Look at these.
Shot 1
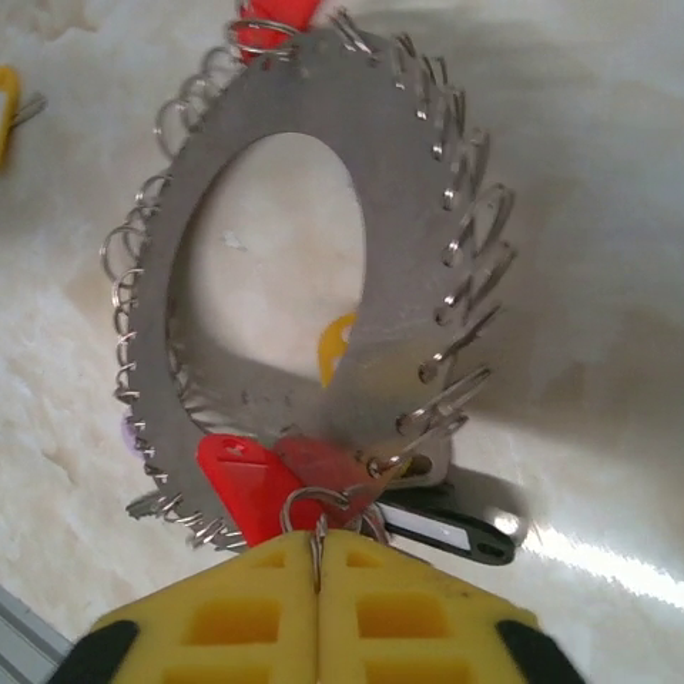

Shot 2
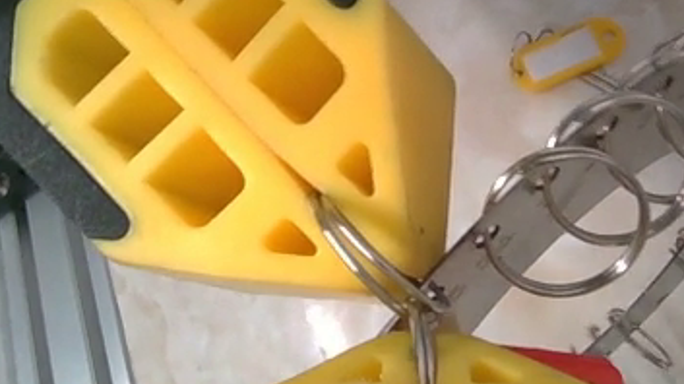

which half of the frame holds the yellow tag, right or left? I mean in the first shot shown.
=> left
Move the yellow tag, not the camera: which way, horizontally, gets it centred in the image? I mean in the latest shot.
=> left
